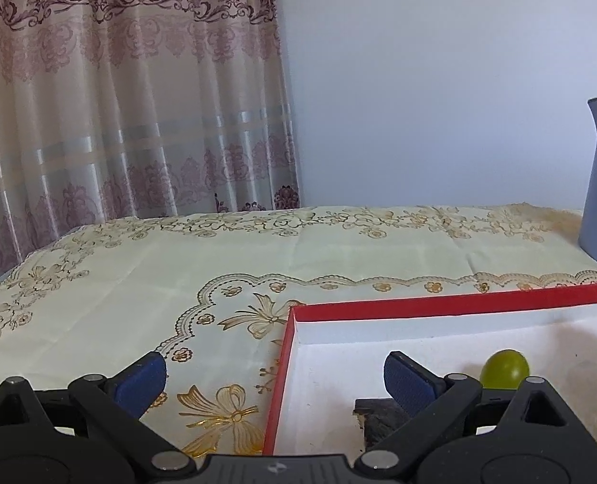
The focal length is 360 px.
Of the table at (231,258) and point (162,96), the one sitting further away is point (162,96).
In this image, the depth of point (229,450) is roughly 17.9 cm.
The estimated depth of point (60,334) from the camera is 29.2 cm.
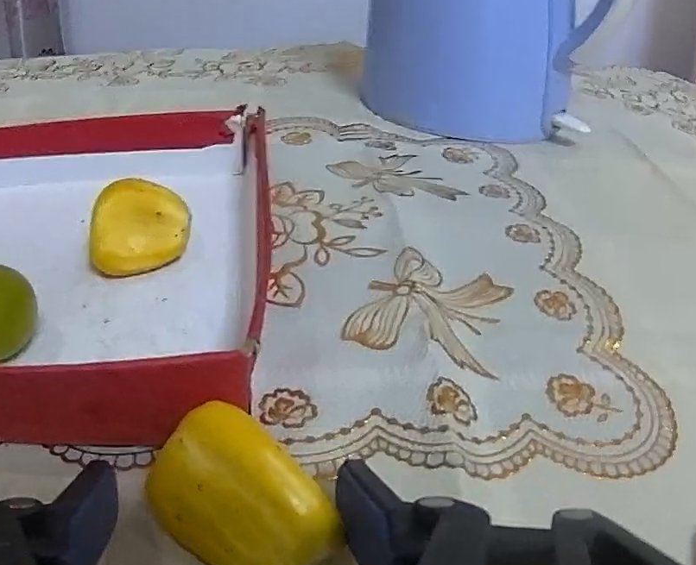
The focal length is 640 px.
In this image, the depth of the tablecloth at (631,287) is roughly 26.7 cm.
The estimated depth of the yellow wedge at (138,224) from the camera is 23.7 cm.
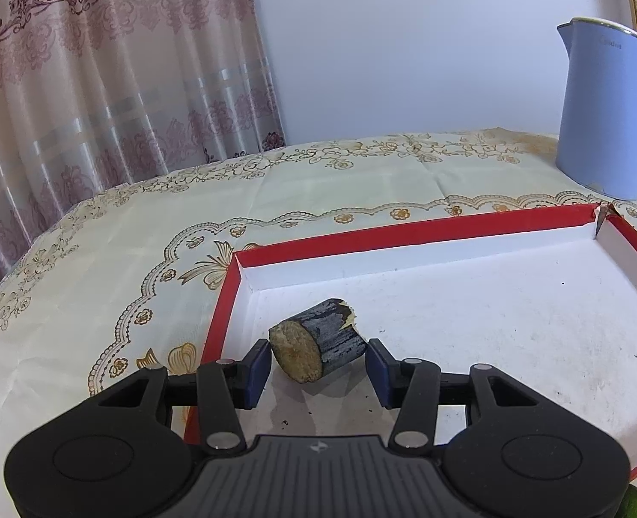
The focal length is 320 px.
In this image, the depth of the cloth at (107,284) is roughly 27.5 cm.
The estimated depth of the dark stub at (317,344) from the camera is 12.9 cm.
